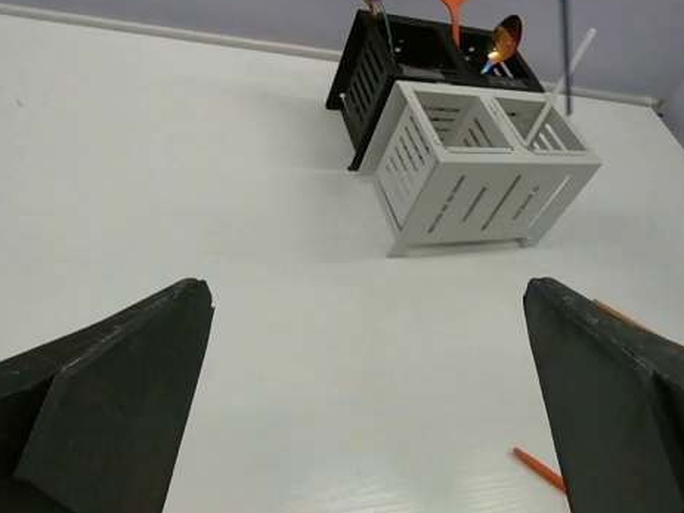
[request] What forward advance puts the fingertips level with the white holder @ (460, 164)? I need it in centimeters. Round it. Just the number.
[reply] 26
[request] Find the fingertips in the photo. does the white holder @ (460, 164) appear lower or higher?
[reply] higher
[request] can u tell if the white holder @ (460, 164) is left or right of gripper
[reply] right
